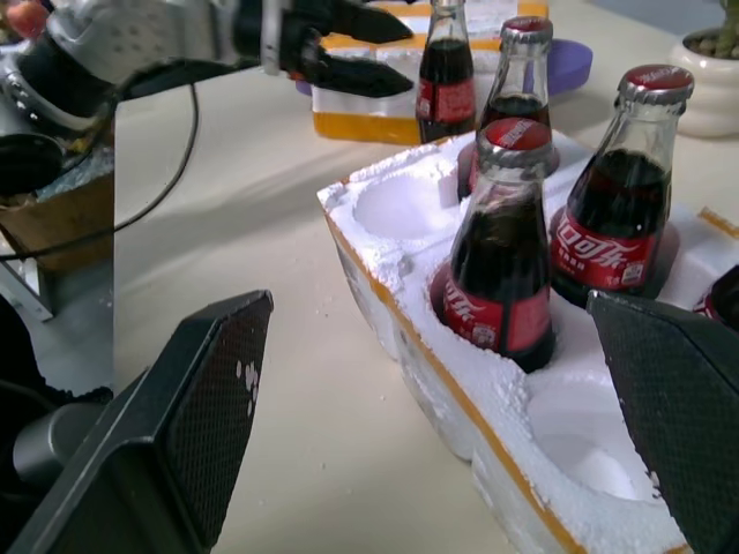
Which has the larger distance to the camera, point column 71, row 144 or point column 519, row 306?
point column 71, row 144
Looking at this photo, what's the depth of point column 575, row 254 (centimetres)?
23.7
Which of point column 59, row 112 and point column 174, row 261 is at the greater distance from the camera?
point column 174, row 261
Is the distance from the camera to point column 221, row 395 smaller than the distance from the camera to point column 447, row 425?
yes
